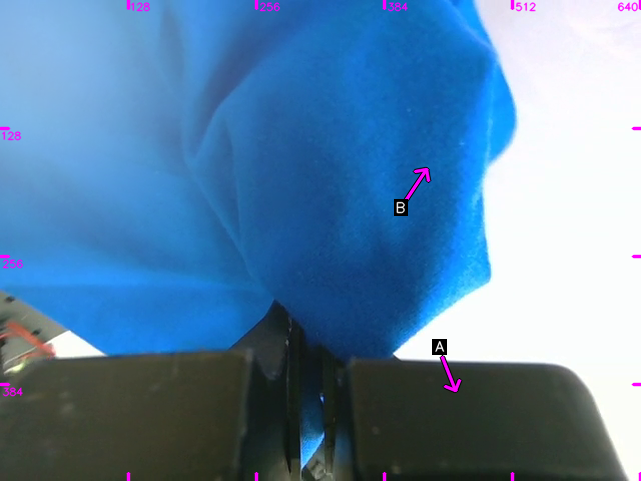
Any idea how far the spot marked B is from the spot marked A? 8.5 cm
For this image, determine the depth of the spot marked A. 3.3 cm
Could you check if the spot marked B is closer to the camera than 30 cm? yes
